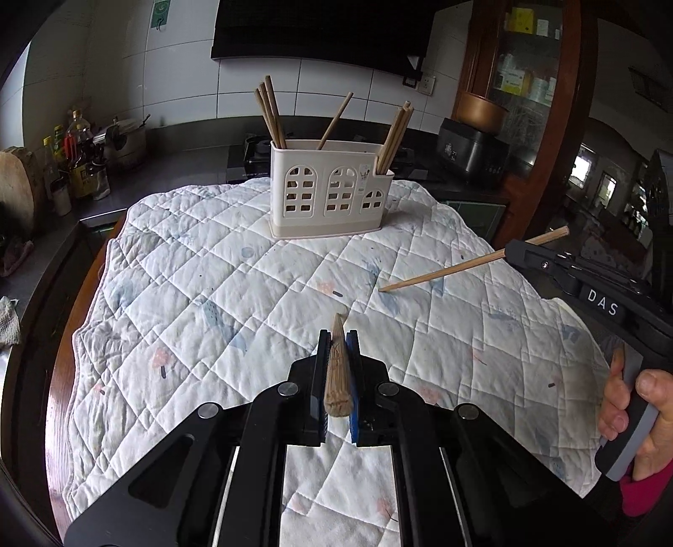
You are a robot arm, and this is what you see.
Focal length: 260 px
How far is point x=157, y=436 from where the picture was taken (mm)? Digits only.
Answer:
150
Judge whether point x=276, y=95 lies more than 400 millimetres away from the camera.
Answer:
Yes
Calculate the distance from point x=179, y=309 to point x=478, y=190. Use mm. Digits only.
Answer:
1045
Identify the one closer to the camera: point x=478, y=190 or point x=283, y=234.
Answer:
point x=283, y=234
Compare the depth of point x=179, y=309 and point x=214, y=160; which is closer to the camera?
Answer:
point x=179, y=309
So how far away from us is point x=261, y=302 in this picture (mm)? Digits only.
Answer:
294
